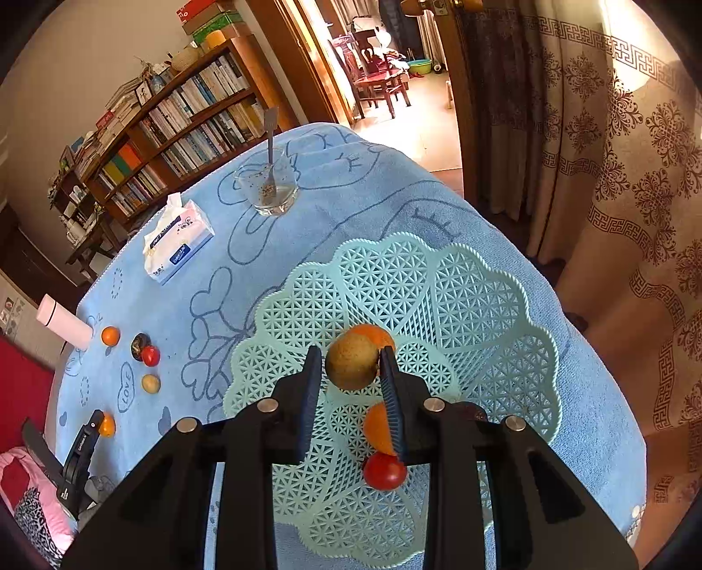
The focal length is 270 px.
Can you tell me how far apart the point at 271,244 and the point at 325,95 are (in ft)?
3.944

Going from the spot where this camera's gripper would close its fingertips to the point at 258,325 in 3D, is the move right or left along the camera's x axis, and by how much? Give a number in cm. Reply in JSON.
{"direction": "left", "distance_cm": 7.0}

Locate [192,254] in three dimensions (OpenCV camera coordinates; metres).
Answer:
(-0.242, -0.052, 0.368)

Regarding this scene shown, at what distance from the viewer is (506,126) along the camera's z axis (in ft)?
2.263

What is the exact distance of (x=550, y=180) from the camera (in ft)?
1.933

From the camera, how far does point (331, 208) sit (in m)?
0.311

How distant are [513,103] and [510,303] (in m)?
0.885

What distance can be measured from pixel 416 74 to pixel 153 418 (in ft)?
13.987

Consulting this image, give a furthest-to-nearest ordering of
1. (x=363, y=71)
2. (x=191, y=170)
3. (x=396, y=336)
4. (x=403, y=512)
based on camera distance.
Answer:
(x=363, y=71), (x=191, y=170), (x=396, y=336), (x=403, y=512)

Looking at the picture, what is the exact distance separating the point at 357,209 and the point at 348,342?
20.6 centimetres

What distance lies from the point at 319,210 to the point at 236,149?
1.157m

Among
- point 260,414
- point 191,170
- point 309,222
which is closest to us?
point 260,414

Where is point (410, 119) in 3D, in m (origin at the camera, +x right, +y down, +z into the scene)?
(0.564, -1.505, 2.035)

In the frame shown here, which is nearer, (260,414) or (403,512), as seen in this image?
(260,414)

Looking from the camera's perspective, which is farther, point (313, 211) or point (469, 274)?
point (313, 211)

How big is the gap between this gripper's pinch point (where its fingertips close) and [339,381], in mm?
14

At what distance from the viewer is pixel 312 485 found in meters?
0.150

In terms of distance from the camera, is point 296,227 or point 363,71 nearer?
point 296,227

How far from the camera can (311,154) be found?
1.282 feet

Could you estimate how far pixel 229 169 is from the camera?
1.472ft

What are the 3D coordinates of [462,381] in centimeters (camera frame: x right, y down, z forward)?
(7.9, 6.5, 16.8)

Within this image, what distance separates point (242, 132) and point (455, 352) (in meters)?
1.342

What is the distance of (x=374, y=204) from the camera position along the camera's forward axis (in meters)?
0.288

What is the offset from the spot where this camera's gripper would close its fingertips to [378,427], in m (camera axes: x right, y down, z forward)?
(0.017, 0.047, 0.016)

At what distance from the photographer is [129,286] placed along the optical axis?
0.410 meters

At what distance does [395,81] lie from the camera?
2.077 m

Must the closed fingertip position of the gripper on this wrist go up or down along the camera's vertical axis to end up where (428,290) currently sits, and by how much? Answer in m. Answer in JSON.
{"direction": "up", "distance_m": 0.034}
